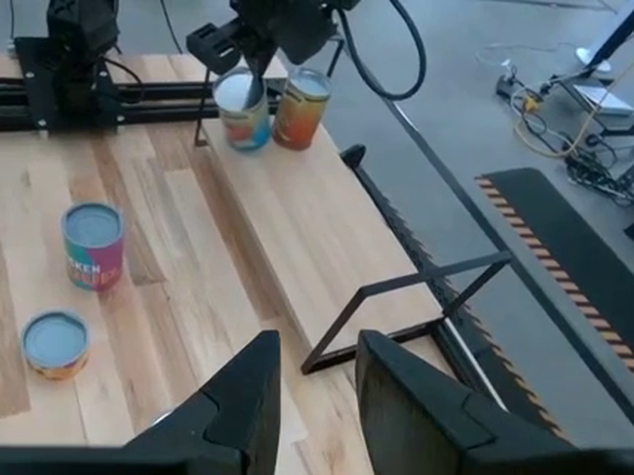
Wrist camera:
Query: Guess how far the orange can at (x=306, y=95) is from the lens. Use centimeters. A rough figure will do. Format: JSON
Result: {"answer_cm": 67}
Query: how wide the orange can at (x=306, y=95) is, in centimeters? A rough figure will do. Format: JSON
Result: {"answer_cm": 6}
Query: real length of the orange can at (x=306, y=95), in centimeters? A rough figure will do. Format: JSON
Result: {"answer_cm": 12}
